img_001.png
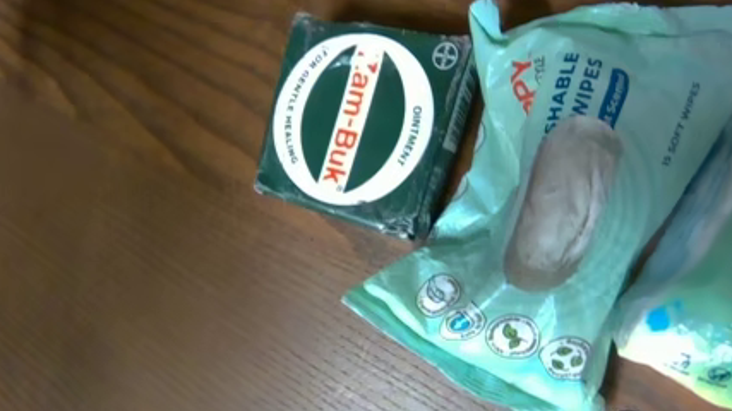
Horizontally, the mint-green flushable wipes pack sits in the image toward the right.
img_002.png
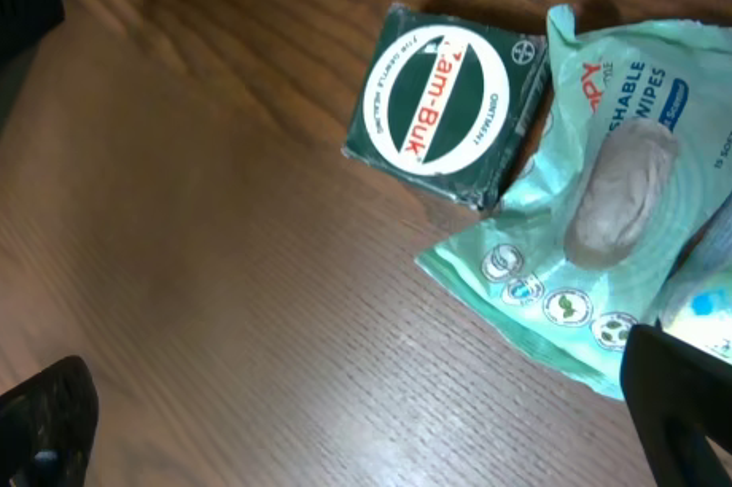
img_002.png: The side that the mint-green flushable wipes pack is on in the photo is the right.
